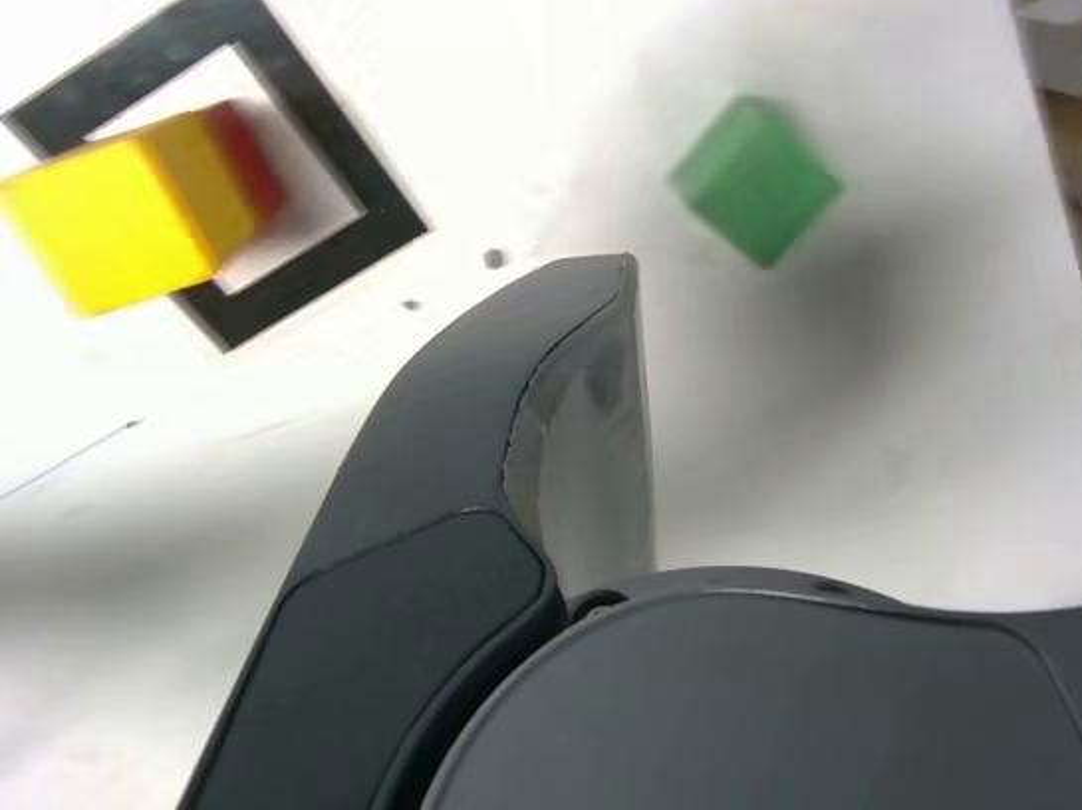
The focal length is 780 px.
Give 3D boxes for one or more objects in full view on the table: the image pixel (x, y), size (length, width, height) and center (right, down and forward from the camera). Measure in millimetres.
- green cube: [753, 177], [45, 42, 41], [73, -83, 265] mm

